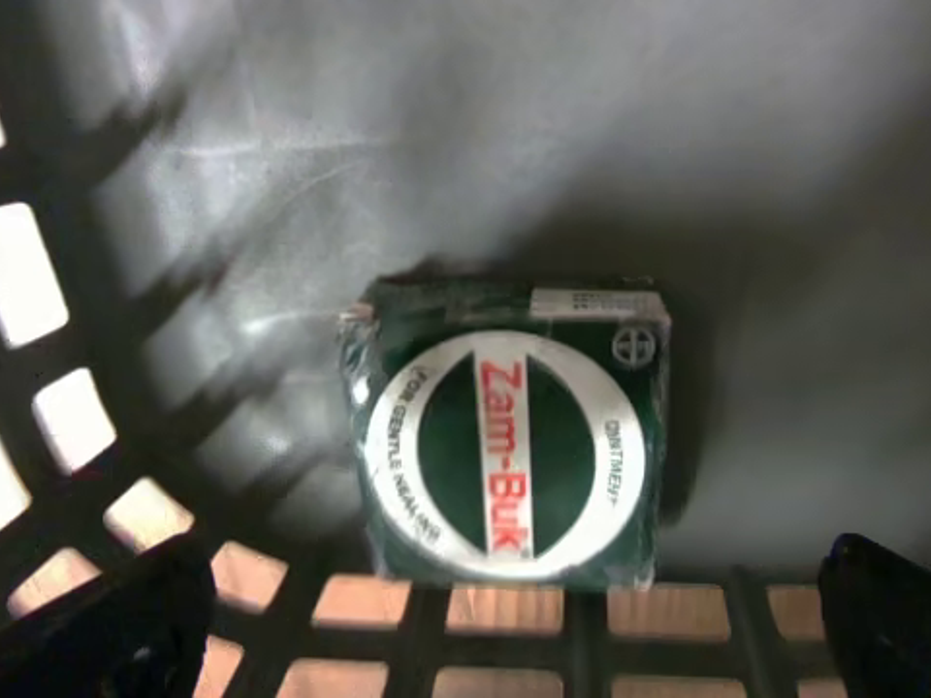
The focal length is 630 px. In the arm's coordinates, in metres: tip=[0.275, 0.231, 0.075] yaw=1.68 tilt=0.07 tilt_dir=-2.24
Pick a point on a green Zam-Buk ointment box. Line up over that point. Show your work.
Green Zam-Buk ointment box: pixel (511, 431)
Where the gripper would land: (515, 454)
Offset right in the image: about -0.002 m
Offset up in the image: about 0.004 m
Image right, in the arm's axes = (cos(yaw), sin(yaw)) = (cos(1.68), sin(1.68)) = (-0.109, 0.994)
Image up, in the arm's axes = (-sin(yaw), cos(yaw)) = (-0.994, -0.109)
Move = offset right * image right + offset up * image up = -0.002 * (-0.109, 0.994) + 0.004 * (-0.994, -0.109) = (-0.004, -0.002) m
Goal = tip + move = (0.275, 0.231) + (-0.004, -0.002) = (0.271, 0.229) m
Distance to move = sqrt((-0.004)^2 + (-0.002)^2) = 0.004 m
Lined up before the move (within 0.02 m)? 0.004 < 0.02, so yes
